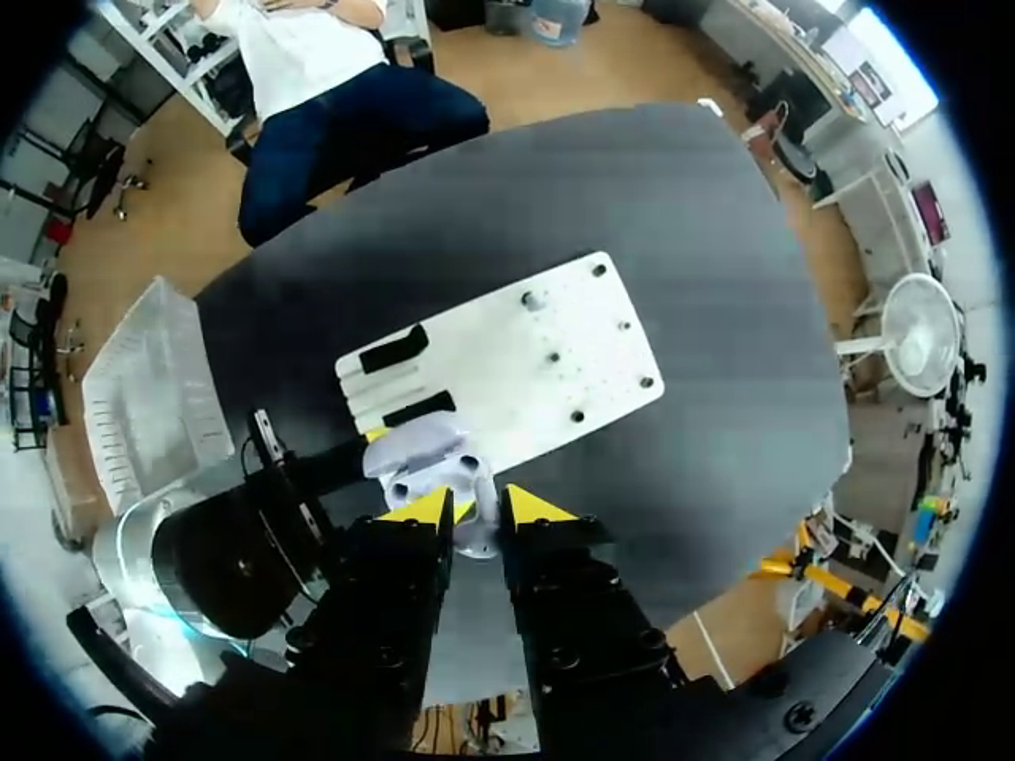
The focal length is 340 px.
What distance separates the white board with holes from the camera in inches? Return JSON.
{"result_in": 12.3}

